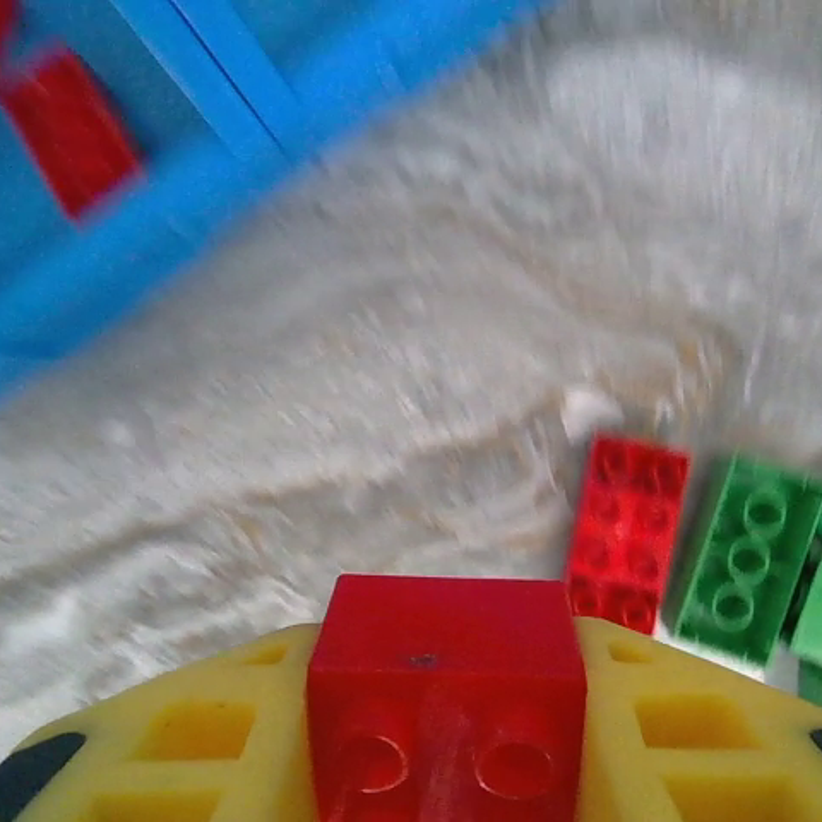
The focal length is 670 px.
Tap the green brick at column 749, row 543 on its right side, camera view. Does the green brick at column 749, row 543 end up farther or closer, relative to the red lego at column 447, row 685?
closer
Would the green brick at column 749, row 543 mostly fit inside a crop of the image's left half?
no
